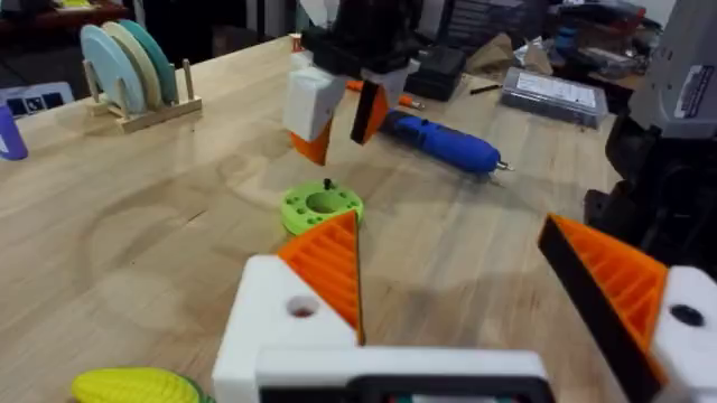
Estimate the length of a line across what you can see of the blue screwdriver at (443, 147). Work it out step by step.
True size ≈ 4.4 cm
Edge pixels: (439, 159), (451, 129)
Size in the image = √((451 - 439)² + (159 - 129)²) = 32 px
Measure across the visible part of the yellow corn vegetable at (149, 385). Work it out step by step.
True size ≈ 7.6 cm
Edge pixels: (72, 385), (196, 385)
Size in the image = 196 - 72 = 124 px
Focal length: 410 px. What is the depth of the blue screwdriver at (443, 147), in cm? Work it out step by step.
Depth = focal length × true size / size in the image = 410 × 4.4 / 32 = 56.4 cm
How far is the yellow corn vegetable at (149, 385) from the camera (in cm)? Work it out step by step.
Depth = focal length × true size / size in the image = 410 × 7.6 / 124 = 25.1 cm
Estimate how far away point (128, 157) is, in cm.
49.3
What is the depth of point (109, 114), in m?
0.57
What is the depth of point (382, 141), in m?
0.61
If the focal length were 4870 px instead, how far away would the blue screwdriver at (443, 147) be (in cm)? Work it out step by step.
Depth = focal length × true size / size in the image = 4870 × 4.4 / 32 = 669.6 cm
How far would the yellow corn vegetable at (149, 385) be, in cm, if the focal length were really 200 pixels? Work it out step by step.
Depth = focal length × true size / size in the image = 200 × 7.6 / 124 = 12.3 cm
